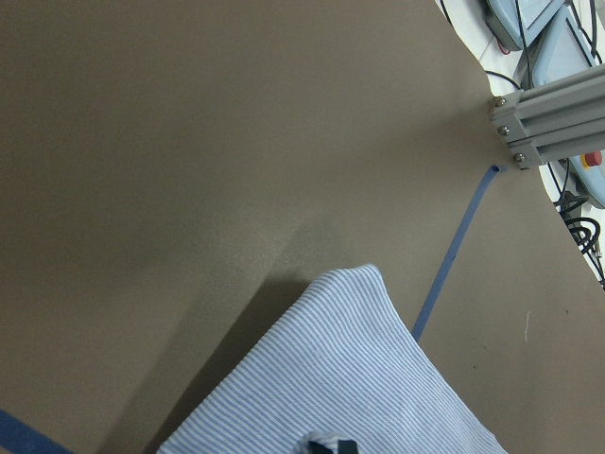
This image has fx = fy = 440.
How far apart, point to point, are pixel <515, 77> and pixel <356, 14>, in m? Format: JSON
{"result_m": 0.460}
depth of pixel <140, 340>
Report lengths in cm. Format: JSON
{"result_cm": 20.2}
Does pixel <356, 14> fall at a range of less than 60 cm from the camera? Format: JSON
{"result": true}
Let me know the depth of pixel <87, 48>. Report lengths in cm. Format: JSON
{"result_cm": 20.2}
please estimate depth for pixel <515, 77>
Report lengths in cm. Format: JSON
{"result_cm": 66.7}
